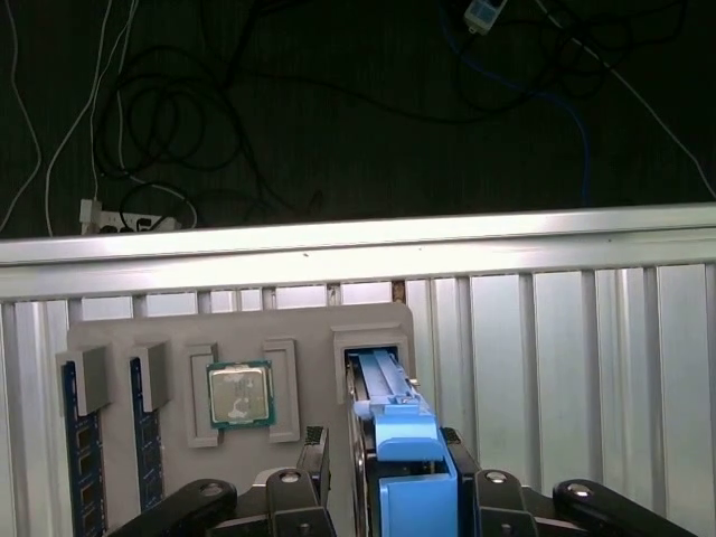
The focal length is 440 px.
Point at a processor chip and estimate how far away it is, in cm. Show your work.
Pixel: (239, 386)
Edge pixels: (238, 362), (242, 426)
Size in pixels = sqrt((242 - 238)^2 + (426 - 362)^2) = 64 px
True size ≈ 3.7 cm
Depth = focal length * true size / size in pixels = 440 * 3.7 / 64 = 25.4 cm
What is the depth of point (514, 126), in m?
1.121
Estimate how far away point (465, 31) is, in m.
1.109
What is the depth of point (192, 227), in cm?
109.9
